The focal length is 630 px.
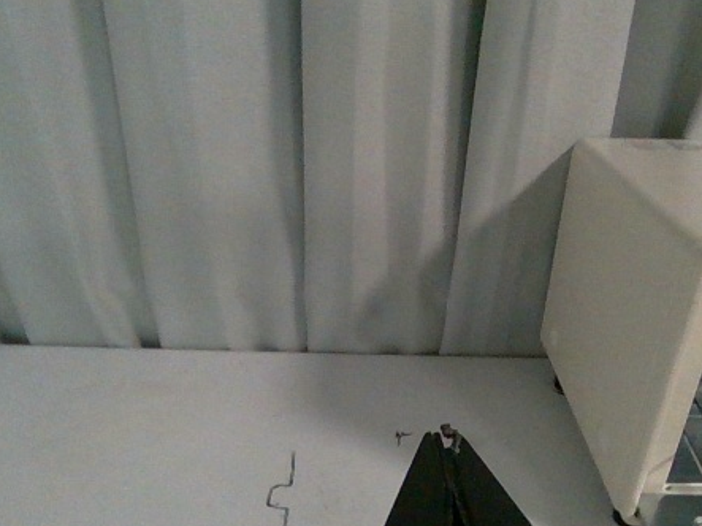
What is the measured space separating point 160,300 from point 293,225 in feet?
0.432

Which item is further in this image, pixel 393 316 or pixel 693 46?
pixel 393 316

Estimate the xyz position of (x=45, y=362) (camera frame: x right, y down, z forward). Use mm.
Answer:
(-260, 85, 540)

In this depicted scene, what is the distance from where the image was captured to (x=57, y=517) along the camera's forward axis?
1.295 ft

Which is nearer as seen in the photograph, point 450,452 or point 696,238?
point 450,452

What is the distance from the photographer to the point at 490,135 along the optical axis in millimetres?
444

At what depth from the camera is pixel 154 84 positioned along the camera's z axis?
0.438 metres

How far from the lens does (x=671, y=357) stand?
1.008 ft

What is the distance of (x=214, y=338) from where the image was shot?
548mm

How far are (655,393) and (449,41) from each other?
0.842 ft

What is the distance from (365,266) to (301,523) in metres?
0.203

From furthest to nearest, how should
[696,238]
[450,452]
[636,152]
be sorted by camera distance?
[636,152], [696,238], [450,452]

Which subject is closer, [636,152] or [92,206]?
[636,152]

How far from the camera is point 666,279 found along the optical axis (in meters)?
0.314

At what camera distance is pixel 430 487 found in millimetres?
80

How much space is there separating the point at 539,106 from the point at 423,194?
101 mm

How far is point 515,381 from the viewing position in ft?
1.717

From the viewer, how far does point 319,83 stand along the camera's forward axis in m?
0.432

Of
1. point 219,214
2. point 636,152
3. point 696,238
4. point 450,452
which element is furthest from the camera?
point 219,214

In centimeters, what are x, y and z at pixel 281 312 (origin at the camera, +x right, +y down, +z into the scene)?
(-5.9, 4.3, 53.6)

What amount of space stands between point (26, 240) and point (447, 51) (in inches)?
13.68

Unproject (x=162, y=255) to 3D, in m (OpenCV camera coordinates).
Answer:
(-0.148, -0.005, 0.504)

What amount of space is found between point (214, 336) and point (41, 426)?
149mm
